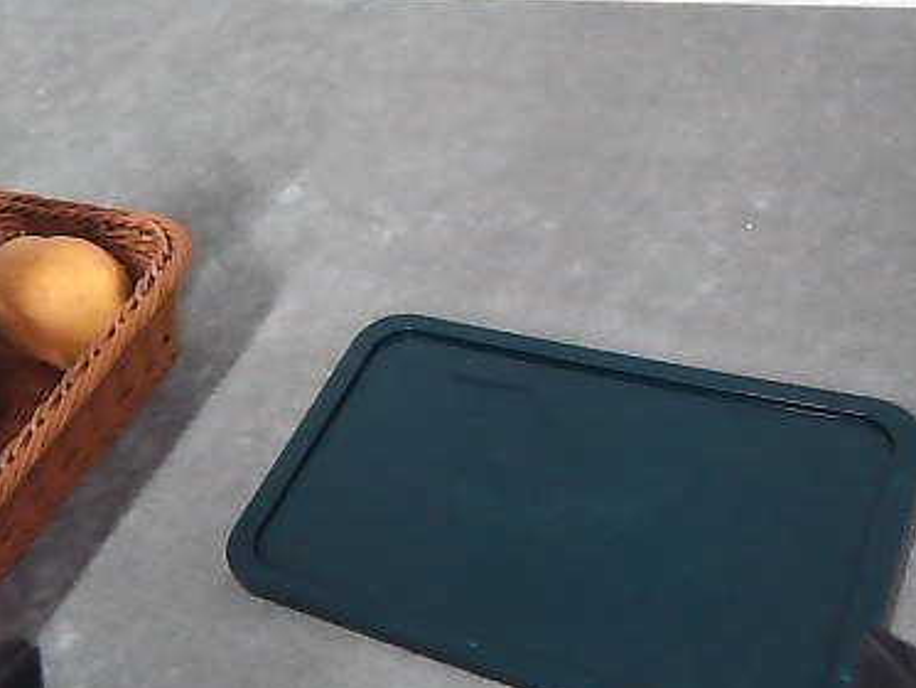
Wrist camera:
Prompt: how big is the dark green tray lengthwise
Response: Looks like 26.9 cm.

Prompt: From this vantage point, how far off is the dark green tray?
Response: It's roughly 44.5 cm from the lens.

